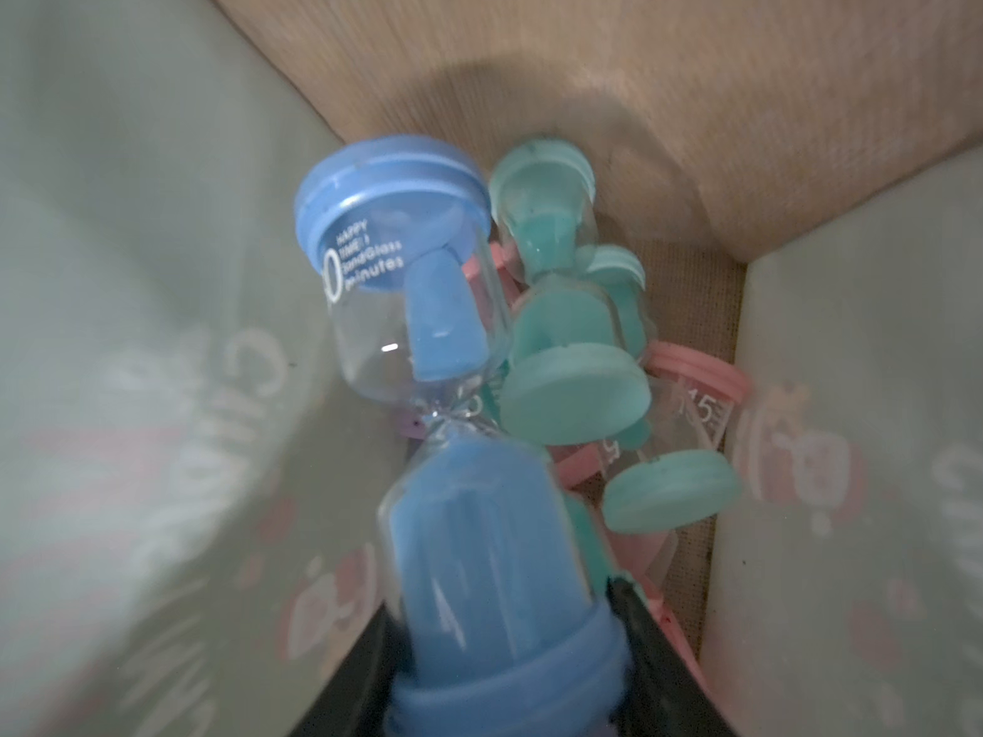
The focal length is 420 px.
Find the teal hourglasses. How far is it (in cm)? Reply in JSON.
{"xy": [569, 361], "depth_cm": 11.1}
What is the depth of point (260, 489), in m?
0.125
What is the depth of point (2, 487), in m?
0.074
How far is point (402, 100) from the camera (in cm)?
11.4
